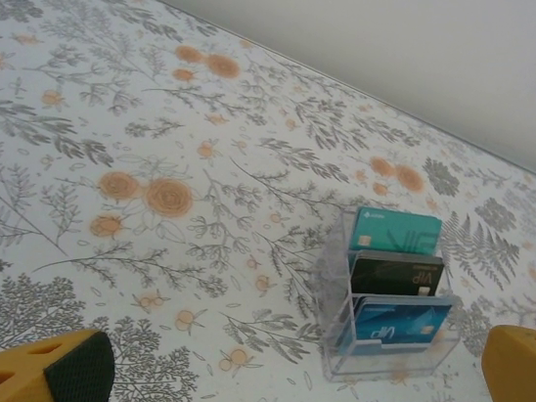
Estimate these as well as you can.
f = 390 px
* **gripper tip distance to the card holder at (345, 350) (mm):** 215
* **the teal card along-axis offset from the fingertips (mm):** 209
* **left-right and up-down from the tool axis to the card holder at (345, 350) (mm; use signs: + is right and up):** [40, -153]
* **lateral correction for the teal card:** right
